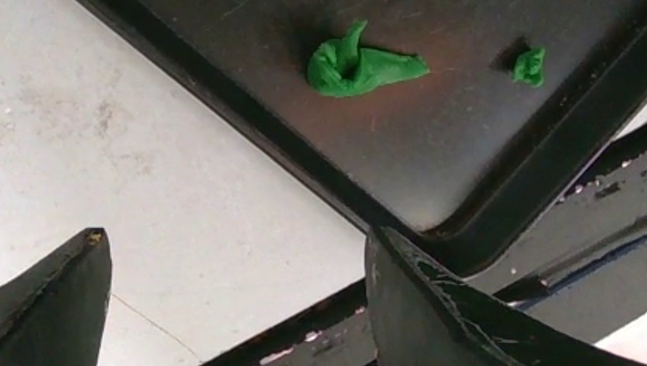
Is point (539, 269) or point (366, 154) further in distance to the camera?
point (539, 269)

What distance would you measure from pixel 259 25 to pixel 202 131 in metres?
0.057

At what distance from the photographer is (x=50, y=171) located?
294 mm

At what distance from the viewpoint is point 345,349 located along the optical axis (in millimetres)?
396

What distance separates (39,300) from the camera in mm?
95

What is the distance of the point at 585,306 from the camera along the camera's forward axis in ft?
1.462

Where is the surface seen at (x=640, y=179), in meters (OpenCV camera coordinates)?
(0.189, -0.003, 0.426)

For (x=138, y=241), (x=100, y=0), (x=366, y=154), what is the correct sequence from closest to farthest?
(x=100, y=0) < (x=138, y=241) < (x=366, y=154)

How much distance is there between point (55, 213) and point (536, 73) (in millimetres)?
253

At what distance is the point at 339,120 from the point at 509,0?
0.106 metres

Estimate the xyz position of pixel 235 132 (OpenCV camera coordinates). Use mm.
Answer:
(-44, -25, 321)

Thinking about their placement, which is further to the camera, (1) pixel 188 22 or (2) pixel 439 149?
(2) pixel 439 149

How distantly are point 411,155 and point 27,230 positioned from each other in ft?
0.652

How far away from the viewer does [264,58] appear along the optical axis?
31.0 centimetres

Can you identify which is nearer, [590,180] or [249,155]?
[249,155]

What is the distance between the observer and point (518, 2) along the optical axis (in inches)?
13.76

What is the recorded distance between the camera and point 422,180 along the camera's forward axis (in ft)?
1.217

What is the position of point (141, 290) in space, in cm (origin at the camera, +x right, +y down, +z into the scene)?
(-9.3, 5.5, 33.5)

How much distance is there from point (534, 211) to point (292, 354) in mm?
155

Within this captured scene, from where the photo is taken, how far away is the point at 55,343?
10.2 centimetres

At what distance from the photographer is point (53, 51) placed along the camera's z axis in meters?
0.275

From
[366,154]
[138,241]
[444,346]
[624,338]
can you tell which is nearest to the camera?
[444,346]

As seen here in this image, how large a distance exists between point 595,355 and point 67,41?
0.829 ft
